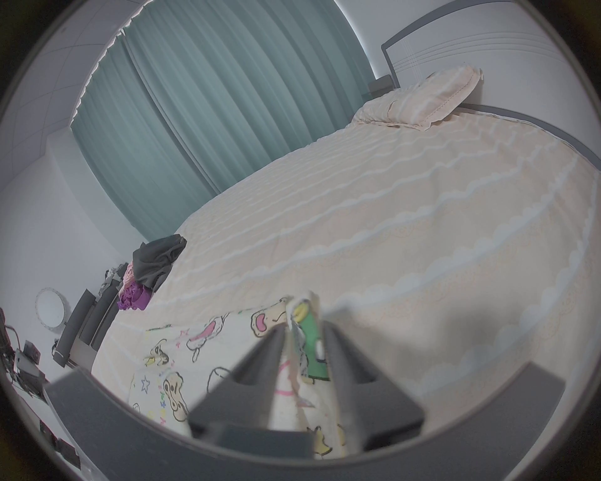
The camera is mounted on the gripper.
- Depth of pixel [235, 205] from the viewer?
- 23.9 in
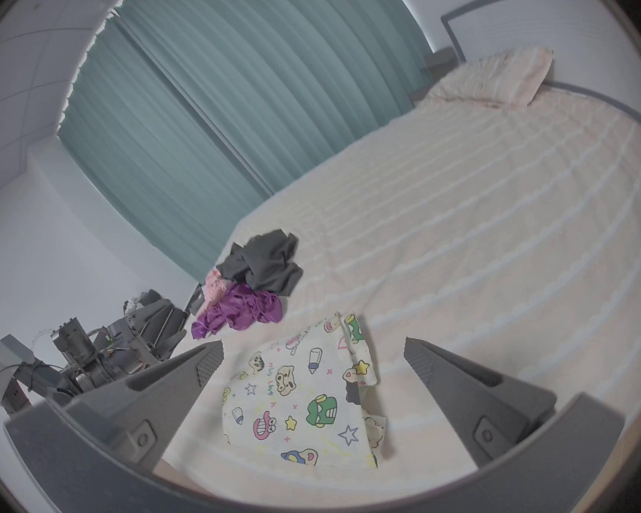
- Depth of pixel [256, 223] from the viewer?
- 43.1 in
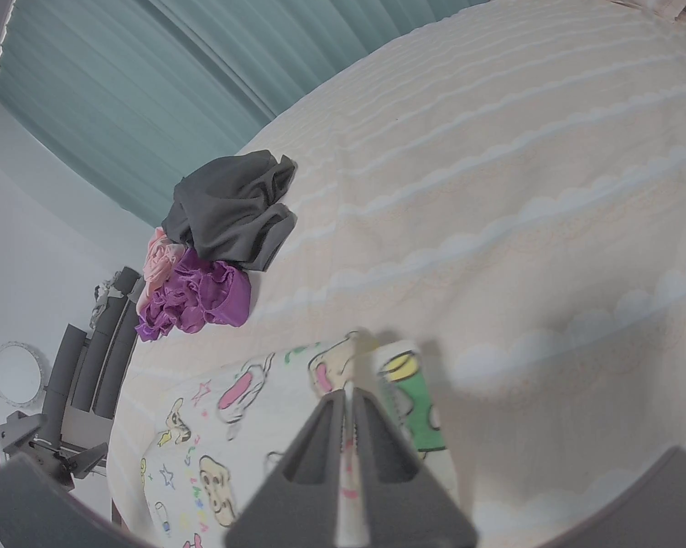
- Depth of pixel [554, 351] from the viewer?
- 3.4 in
